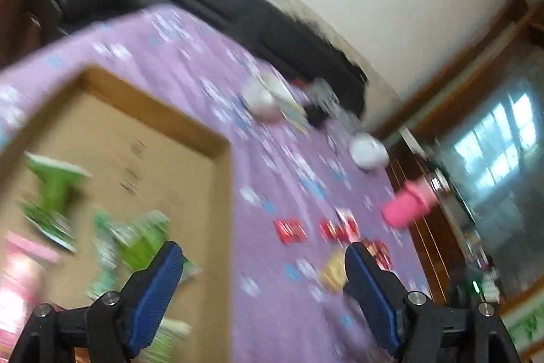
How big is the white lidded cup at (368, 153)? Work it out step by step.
Physical size ~ 11.2 cm
Edges: (358, 132), (376, 169)
Size in pixels = sqrt((376 - 358)**2 + (169 - 132)**2) = 41 px
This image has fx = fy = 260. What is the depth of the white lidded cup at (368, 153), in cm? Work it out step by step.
Depth = focal length * physical size / size in pixels = 260 * 11.2 / 41 = 71.0 cm
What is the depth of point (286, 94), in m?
0.488
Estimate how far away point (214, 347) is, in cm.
16.4
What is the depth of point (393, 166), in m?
1.480
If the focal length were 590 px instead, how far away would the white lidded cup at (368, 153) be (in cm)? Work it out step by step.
Depth = focal length * physical size / size in pixels = 590 * 11.2 / 41 = 161.2 cm
